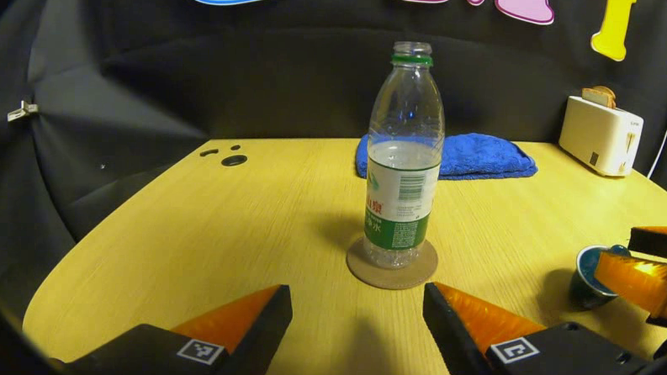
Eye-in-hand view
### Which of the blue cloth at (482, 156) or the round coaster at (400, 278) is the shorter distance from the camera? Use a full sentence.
Comparing how far the blue cloth at (482, 156) and the round coaster at (400, 278) are from the camera, the nearer is the round coaster.

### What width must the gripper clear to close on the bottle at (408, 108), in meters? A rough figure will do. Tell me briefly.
Edge to edge, the bottle at (408, 108) spans 0.06 meters.

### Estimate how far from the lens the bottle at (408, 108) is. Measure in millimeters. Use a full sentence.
From the viewpoint of this photo, the bottle at (408, 108) is 183 millimeters away.

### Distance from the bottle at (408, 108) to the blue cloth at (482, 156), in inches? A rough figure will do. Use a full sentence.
The 3D distance between the blue cloth at (482, 156) and the bottle at (408, 108) comes to 11 inches.

